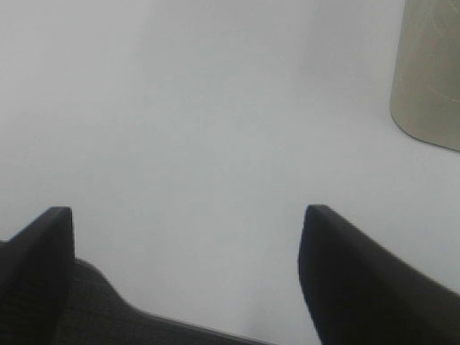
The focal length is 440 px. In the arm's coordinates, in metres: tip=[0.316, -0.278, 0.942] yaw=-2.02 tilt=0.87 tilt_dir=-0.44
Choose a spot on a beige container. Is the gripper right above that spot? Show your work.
Beige container: at (435, 31)
Going straight down, the gripper lands at: (182, 317)
Gap right in the image ≈ 0.166 m
Gap up in the image ≈ 0.163 m
Image right, in the arm's axes = (cos(yaw), sin(yaw)) = (cos(-2.02), sin(-2.02)) = (-0.434, -0.901)
Image up, in the arm's axes = (-sin(yaw), cos(yaw)) = (0.901, -0.434)
Move = gap right × image right + gap up × image up = 0.166 × (-0.434, -0.901) + 0.163 × (0.901, -0.434) = (0.075, -0.220) m
Target = tip + move = (0.316, -0.278) + (0.075, -0.220) = (0.391, -0.498) m
Distance to move = √(0.075² + (-0.220)²) = 0.232 m
Lined up (within 0.02 m)? 0.232 ≥ 0.02, so no
